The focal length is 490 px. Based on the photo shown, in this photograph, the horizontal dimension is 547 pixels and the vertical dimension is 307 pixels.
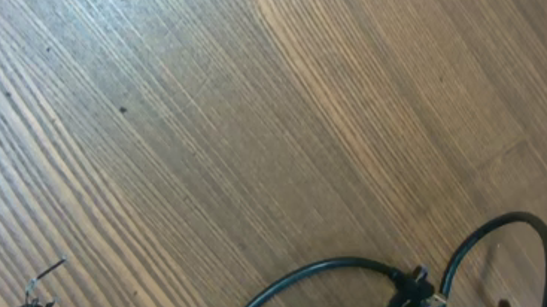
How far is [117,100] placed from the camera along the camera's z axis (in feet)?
0.896

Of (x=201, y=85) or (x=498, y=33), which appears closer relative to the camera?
(x=201, y=85)

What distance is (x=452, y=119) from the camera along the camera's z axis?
29.7cm

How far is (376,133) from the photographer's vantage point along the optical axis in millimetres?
292

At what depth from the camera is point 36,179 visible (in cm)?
26.9

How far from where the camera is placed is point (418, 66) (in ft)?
0.963

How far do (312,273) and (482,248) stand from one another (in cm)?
11.2

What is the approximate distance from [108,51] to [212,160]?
0.083 m

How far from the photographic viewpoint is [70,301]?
0.274 metres

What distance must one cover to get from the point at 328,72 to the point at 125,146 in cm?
12.4

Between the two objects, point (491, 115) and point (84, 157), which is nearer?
point (84, 157)

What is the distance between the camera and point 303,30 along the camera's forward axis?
0.284 m

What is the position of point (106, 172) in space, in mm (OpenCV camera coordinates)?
(-93, 11, 274)

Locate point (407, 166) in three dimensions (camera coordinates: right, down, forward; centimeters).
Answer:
(8.2, 0.8, 29.5)

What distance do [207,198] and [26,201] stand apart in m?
0.099

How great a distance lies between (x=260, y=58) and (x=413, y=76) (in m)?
0.094

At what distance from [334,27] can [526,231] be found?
0.591 feet

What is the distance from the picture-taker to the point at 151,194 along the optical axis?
0.277m

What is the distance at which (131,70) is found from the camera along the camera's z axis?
27.3 cm

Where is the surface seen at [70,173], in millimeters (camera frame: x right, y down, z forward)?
(-112, 11, 271)
